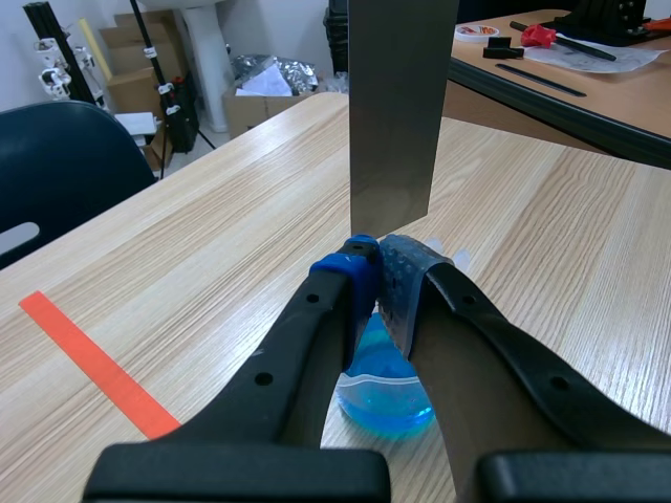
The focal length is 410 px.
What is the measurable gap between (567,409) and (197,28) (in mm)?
2468

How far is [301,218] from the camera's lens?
17.56 inches

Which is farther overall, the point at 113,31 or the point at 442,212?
the point at 113,31

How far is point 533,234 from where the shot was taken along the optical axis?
0.406 m

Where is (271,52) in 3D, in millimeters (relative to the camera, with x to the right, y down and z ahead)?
(-391, -1187, 2361)

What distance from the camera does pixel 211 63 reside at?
7.208 feet

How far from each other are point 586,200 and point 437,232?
173 millimetres

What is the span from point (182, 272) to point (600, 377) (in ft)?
1.180

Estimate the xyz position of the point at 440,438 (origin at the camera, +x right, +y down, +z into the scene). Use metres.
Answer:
(0.066, 0.117, 0.265)

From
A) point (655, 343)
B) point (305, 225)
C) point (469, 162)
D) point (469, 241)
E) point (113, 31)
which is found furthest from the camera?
point (113, 31)

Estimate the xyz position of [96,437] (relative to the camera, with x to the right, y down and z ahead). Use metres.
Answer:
(-0.166, 0.123, 0.279)

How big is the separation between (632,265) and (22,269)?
1.935 feet

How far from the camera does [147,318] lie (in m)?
0.357

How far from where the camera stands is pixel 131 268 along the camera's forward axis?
40.5 centimetres

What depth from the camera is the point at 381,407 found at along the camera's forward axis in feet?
0.761

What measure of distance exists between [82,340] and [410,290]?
1.102 ft

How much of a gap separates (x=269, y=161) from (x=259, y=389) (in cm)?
50.4

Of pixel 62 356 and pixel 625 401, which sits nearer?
pixel 625 401

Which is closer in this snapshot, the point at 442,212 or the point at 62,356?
the point at 62,356

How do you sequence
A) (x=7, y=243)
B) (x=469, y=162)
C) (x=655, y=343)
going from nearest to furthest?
(x=655, y=343) < (x=469, y=162) < (x=7, y=243)

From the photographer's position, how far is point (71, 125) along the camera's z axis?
1.877ft

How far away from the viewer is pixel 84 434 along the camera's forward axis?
0.926 ft

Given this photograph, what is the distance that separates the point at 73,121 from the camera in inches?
22.49
